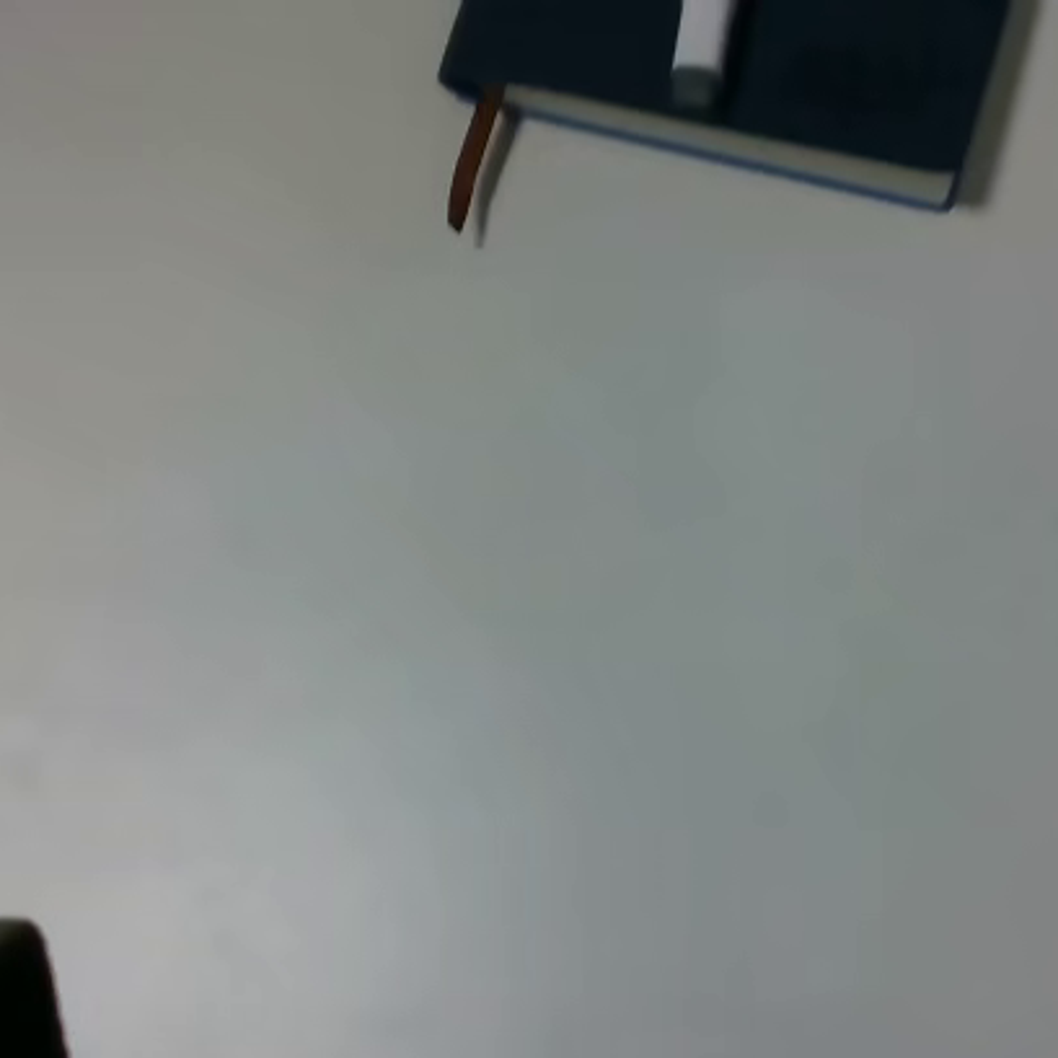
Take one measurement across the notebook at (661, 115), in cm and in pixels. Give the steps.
Real size ≈ 14.5 cm
Opposite edges: (474, 115), (984, 115)
Size in the image = 984 - 474 = 510 px
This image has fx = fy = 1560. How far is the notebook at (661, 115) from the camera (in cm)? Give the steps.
Distance from the camera = focal length × real size / size in the image = 1560 × 14.5 / 510 = 44.4 cm
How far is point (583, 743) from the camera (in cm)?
42.5
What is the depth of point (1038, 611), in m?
0.423
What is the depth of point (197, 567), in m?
0.451
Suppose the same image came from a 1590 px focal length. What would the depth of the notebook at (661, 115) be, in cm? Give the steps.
Distance from the camera = focal length × real size / size in the image = 1590 × 14.5 / 510 = 45.2 cm
